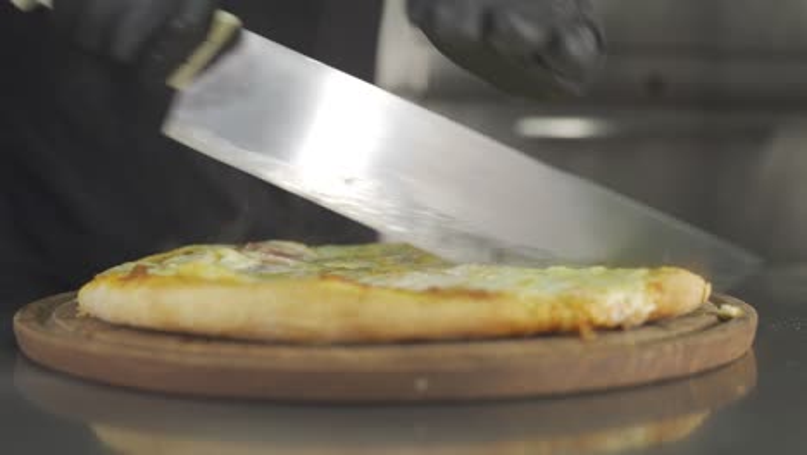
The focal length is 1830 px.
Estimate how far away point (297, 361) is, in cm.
71.1
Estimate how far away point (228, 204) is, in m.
1.173
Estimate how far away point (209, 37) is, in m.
0.869
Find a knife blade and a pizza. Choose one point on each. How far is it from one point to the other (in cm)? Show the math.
Knife blade: at (423, 171), depth: about 87.5 cm
Pizza: at (373, 293), depth: about 72.3 cm
Difference in the image plane: about 5.7 cm
Depth difference = 87.5 - 72.3 = 15.2 cm
Total distance = sqrt(difference in the image plane^2 + depth difference^2) = sqrt(5.7^2 + 15.2^2) = 16.2 cm
